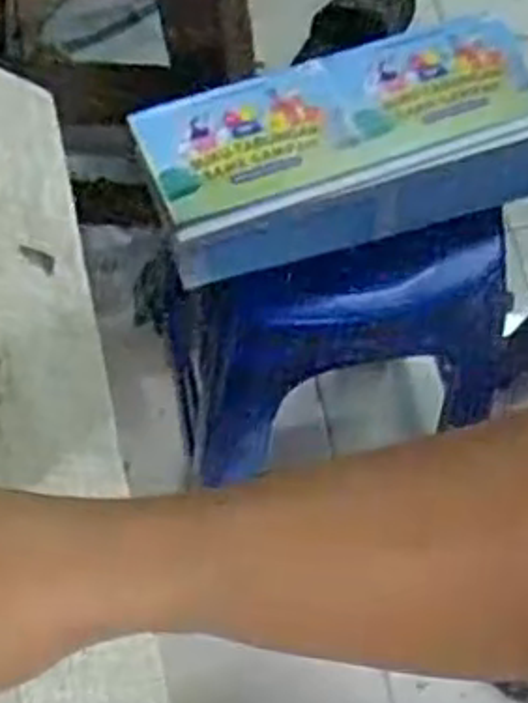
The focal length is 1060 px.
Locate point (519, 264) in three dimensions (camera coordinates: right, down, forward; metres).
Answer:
(0.332, -0.113, 1.379)

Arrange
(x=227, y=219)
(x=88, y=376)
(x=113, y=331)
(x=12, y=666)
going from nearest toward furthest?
(x=12, y=666) → (x=88, y=376) → (x=227, y=219) → (x=113, y=331)

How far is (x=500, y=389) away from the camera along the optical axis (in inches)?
41.46

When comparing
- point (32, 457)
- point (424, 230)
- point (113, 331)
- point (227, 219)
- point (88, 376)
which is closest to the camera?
point (32, 457)

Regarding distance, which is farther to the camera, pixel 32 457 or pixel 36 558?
pixel 32 457

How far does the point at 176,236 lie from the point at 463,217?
0.238 meters

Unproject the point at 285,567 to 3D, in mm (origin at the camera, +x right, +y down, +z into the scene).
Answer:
(7, 69, 339)

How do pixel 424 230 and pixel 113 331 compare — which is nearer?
pixel 424 230

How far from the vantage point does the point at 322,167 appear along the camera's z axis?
766 mm

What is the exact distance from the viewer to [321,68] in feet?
2.647

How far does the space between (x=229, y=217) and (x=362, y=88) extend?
14.9 centimetres

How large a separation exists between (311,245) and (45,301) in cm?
33.1

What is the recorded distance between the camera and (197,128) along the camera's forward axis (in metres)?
0.781

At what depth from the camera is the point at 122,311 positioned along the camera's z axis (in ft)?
4.255

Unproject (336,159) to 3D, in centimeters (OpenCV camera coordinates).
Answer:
(5.2, -13.9, 77.0)

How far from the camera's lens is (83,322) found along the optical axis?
54.3 cm

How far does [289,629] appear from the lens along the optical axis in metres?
0.347

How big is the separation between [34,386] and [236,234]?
0.307 metres

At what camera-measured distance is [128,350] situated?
1.282 metres

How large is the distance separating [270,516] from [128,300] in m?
0.983

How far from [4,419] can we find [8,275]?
78 millimetres

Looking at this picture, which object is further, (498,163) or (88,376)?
(498,163)

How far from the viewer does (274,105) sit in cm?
79.1
